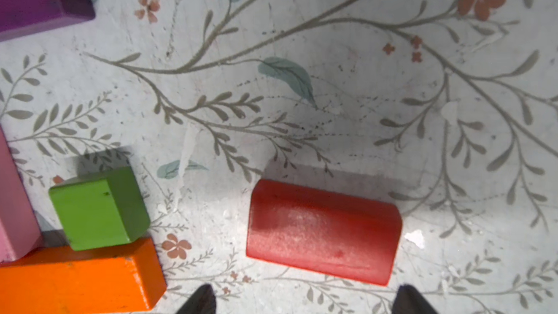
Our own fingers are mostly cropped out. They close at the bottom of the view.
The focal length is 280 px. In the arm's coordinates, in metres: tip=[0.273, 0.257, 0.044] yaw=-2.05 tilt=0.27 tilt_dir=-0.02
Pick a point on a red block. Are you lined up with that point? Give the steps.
Red block: at (322, 231)
Going straight down, the gripper lands at: (317, 261)
Gap right in the image ≈ 0.002 m
Gap up in the image ≈ 0.013 m
Image right, in the arm's axes = (cos(yaw), sin(yaw)) = (cos(-2.05), sin(-2.05)) = (-0.461, -0.887)
Image up, in the arm's axes = (-sin(yaw), cos(yaw)) = (0.887, -0.461)
Move = gap right × image right + gap up × image up = 0.002 × (-0.461, -0.887) + 0.013 × (0.887, -0.461) = (0.011, -0.008) m
Goal = tip + move = (0.273, 0.257) + (0.011, -0.008) = (0.284, 0.249) m
Distance to move = √(0.011² + (-0.008)²) = 0.014 m
Lined up (within 0.02 m)? 0.014 < 0.02, so yes
